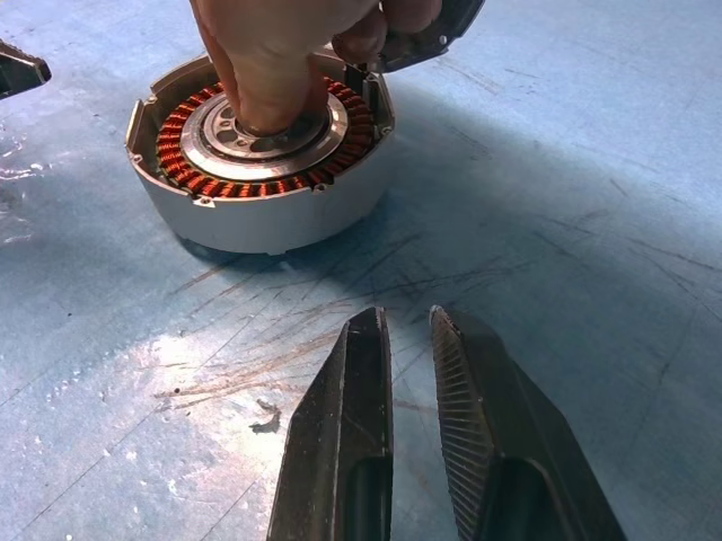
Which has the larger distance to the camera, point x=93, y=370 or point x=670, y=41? point x=670, y=41
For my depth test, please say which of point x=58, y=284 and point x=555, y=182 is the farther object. point x=555, y=182
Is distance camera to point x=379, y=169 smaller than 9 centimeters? no
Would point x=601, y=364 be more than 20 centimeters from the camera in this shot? no
